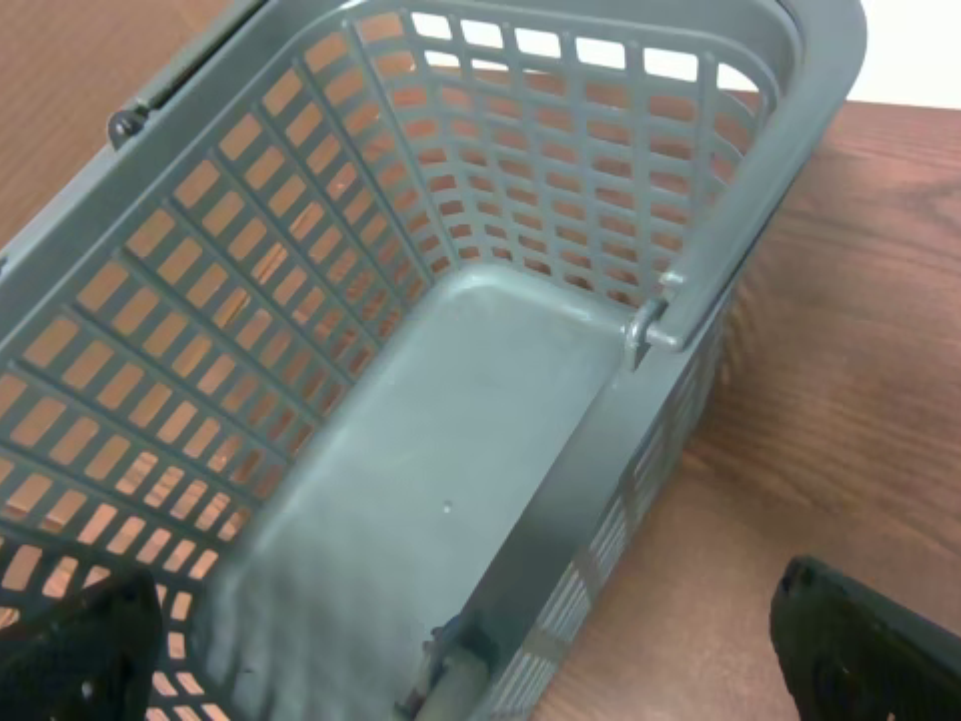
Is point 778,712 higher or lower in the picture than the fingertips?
Lower.
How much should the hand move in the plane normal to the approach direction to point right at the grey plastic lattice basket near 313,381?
10.5 cm left / 14.0 cm down.
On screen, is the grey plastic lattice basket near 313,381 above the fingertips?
Yes.
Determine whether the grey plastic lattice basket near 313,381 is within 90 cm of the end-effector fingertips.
Yes.
